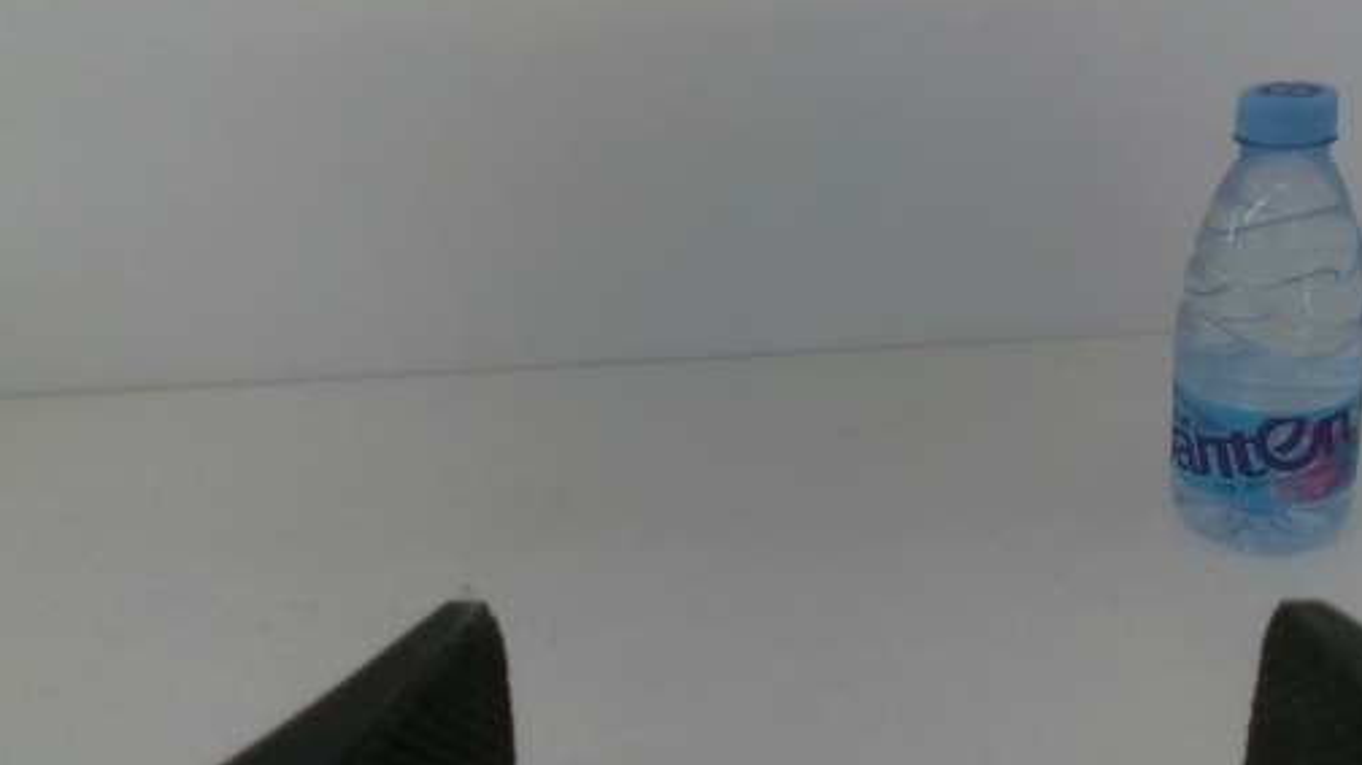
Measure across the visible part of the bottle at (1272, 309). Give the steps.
True size ≈ 16.5 cm
Edges: (1260, 549), (1284, 82)
Apparent size = sqrt((1284 - 1260)^2 + (549 - 82)^2) = 468 px
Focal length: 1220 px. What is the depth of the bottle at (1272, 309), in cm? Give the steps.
Depth = focal length * true size / apparent size = 1220 * 16.5 / 468 = 43.0 cm
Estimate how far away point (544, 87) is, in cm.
58.8
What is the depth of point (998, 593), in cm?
44.1
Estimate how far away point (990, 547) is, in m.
0.468
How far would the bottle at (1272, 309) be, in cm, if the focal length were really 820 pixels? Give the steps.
Depth = focal length * true size / apparent size = 820 * 16.5 / 468 = 28.9 cm
